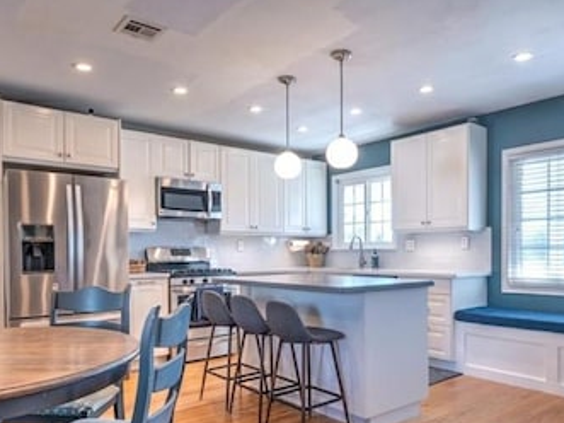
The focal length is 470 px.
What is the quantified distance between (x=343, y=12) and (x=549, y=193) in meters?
2.67

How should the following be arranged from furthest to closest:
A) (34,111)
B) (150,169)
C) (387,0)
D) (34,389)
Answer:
(150,169)
(34,111)
(387,0)
(34,389)

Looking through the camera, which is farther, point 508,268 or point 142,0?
point 508,268

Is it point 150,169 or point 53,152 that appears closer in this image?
point 53,152

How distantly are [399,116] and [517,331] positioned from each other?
7.60ft

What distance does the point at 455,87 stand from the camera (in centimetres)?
394

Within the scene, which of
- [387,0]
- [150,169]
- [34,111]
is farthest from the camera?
[150,169]

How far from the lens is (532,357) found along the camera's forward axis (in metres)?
3.67

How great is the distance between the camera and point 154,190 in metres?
4.84

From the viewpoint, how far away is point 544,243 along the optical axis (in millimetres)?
4156

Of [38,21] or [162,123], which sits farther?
[162,123]

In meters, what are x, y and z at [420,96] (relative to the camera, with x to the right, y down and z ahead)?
(1.20, -0.97, 4.15)

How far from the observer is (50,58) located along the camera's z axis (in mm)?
3385

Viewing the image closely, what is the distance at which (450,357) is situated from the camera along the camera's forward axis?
420cm

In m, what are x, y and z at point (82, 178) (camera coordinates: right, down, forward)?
(-1.67, -0.26, 4.07)

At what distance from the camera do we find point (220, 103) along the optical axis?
172 inches

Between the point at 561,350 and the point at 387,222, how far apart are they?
2485mm

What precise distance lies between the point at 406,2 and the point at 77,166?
9.99 ft

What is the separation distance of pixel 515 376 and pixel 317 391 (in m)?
1.90

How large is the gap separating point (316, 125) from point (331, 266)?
6.68ft

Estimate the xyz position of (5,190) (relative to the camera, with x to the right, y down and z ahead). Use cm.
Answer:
(-212, -15, 374)

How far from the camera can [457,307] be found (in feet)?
14.0

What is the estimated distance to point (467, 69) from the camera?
3.54 meters
